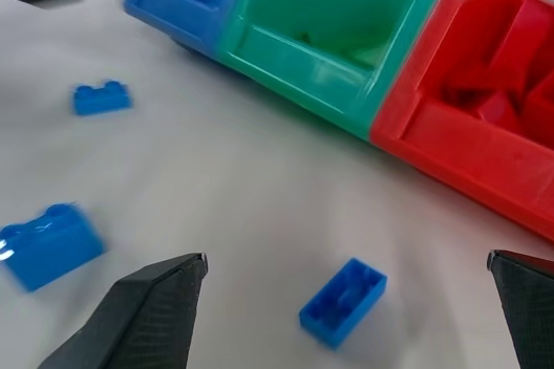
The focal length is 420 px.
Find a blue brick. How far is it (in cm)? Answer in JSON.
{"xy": [40, 248], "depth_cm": 15.3}
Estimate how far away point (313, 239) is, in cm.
18.3
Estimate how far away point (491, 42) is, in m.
0.204
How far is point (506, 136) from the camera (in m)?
0.172
